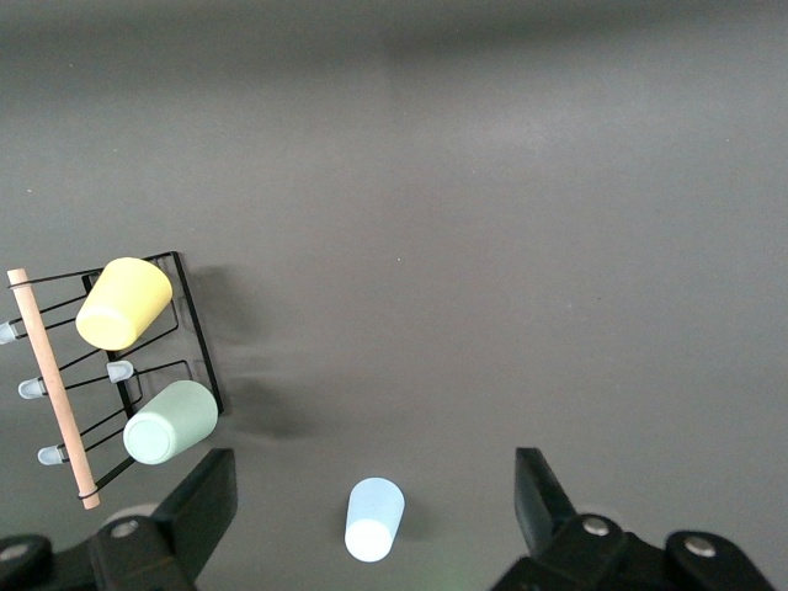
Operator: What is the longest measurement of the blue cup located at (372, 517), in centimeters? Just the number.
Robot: 10.2
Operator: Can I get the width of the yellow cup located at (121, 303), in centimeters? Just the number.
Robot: 7.0
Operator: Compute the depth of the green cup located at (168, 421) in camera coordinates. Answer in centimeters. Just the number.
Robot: 49.5
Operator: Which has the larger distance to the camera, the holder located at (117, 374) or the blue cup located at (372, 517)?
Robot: blue cup
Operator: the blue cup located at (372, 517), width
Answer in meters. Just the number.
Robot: 0.066
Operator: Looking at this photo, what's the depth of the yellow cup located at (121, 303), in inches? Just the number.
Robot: 19.1
